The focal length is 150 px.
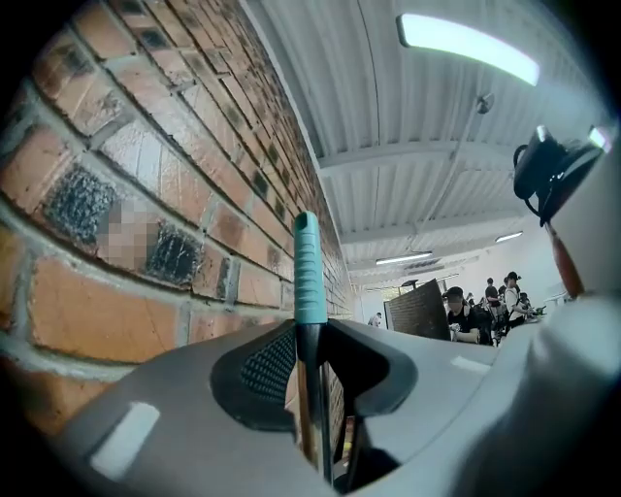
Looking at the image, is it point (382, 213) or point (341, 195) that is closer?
point (341, 195)

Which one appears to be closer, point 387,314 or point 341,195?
point 341,195

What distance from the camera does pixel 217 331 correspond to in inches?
4.81

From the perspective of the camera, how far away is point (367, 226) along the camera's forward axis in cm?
248.8

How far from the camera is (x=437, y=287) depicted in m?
0.774

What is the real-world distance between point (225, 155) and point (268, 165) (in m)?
0.134

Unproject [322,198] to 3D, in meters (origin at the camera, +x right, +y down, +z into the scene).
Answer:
(0.090, -0.363, 1.048)

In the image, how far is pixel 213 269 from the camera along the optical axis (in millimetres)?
136

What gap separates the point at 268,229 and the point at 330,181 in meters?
1.563

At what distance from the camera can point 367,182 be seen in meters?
1.615

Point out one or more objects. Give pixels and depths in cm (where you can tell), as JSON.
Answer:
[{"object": "teal grip", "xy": [309, 273], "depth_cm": 10.7}, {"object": "pole", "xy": [309, 389]}]

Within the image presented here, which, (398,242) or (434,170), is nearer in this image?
(434,170)

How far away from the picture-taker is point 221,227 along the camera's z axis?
154 mm

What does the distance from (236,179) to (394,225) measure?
282.5 cm

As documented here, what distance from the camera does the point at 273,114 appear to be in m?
0.339

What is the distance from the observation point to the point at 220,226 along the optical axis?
0.152 m

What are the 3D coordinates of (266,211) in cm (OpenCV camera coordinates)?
(-8.1, -6.7, 25.8)

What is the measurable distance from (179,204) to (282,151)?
14.58 inches
